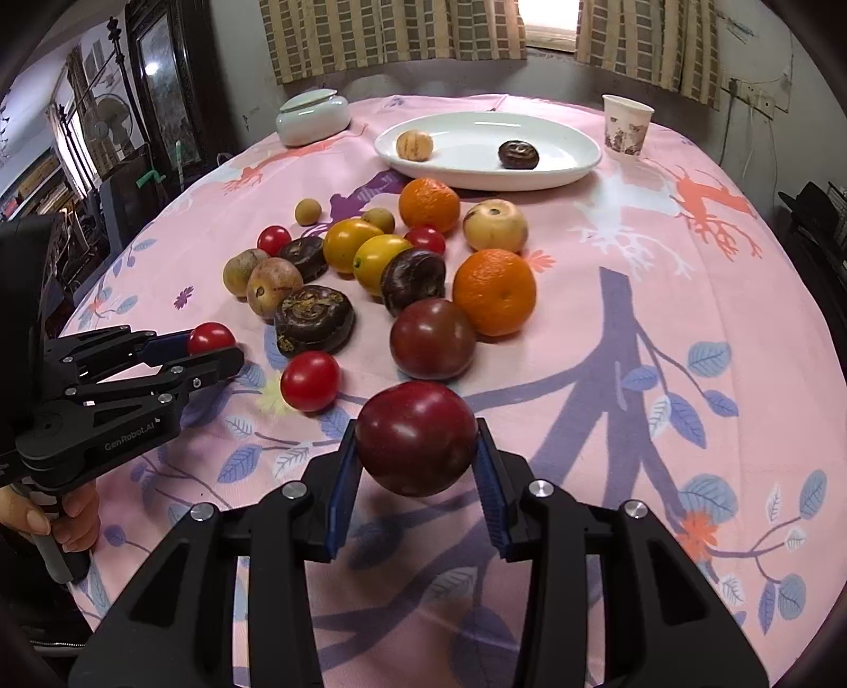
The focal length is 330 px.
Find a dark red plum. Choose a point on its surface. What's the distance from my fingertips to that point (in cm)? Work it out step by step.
Where the fingertips would meet: pixel (422, 435), depth ≈ 12.9 cm
Dark red plum: pixel (416, 436), depth ≈ 9.4 cm
Ahead = object depth - fingertip depth = 9.4 - 12.9 = -3.5 cm
Right of the fingertips ≈ -0.2 cm
Down from the fingertips ≈ -1.0 cm
Total distance = sqrt(ahead^2 + right^2 + down^2) = sqrt((-3.5)^2 + (-0.2)^2 + (-1.0)^2) = 3.6 cm
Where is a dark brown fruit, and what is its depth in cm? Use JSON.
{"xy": [516, 153], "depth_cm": 27.8}
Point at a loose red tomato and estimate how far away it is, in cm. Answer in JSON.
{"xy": [310, 379], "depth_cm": 14.6}
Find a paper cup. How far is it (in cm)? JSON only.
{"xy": [627, 129], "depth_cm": 28.2}
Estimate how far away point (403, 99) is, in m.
0.553
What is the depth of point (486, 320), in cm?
16.0
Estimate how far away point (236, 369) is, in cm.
17.2
